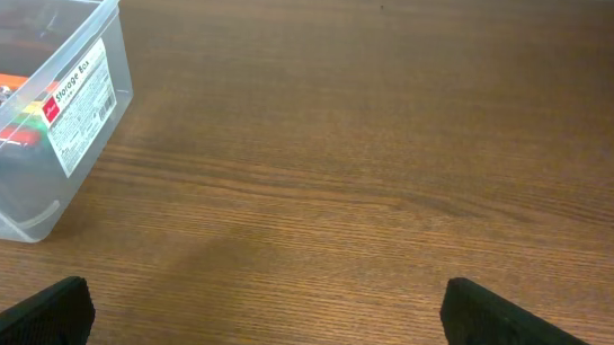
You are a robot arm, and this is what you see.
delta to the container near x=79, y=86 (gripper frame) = Left 0.124 m, up 0.017 m, forward 0.165 m.
